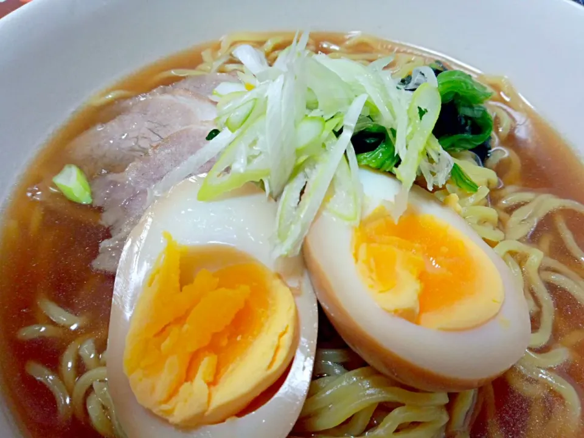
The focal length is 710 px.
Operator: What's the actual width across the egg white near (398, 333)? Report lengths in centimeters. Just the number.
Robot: 3.4
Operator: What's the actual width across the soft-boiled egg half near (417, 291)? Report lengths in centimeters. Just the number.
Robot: 3.5
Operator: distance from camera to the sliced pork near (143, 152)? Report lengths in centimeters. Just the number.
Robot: 20.3
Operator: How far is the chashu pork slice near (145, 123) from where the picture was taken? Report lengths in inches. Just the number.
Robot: 8.2
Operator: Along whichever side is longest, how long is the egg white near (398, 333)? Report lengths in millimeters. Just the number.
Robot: 49
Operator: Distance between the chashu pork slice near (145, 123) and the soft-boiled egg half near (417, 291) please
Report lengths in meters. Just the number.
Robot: 0.102
